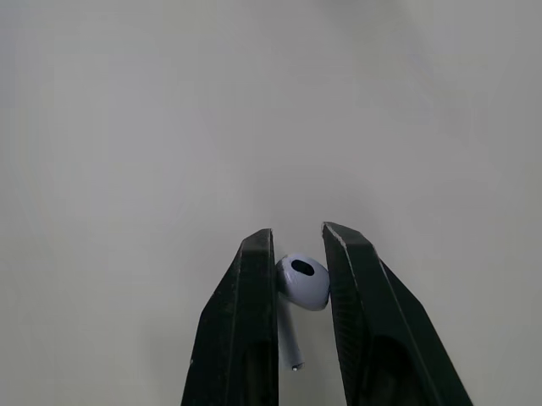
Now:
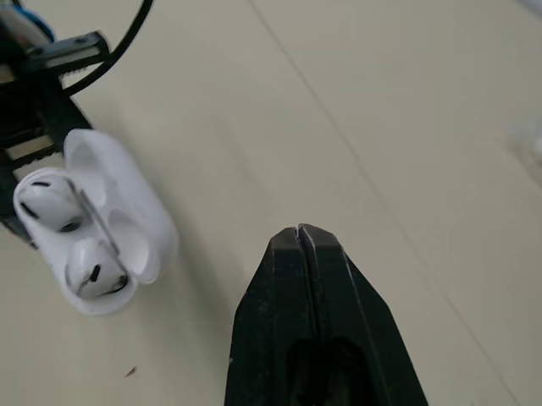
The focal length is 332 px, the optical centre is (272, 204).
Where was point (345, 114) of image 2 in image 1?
out of view
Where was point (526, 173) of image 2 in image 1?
out of view
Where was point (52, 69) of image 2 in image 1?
moved
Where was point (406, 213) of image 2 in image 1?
out of view
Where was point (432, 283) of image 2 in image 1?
out of view
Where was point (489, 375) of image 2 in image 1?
out of view
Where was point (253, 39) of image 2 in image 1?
out of view
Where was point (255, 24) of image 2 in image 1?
out of view
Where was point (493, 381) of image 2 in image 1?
out of view
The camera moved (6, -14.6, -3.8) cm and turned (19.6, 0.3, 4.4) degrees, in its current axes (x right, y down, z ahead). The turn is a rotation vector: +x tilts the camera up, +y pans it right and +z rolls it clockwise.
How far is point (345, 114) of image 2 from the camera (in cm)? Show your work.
Match in image 1: out of view, so can't triangulate
Depth: about 33.7 cm
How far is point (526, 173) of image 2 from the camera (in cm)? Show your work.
Match in image 1: out of view, so can't triangulate
Depth: about 31.7 cm
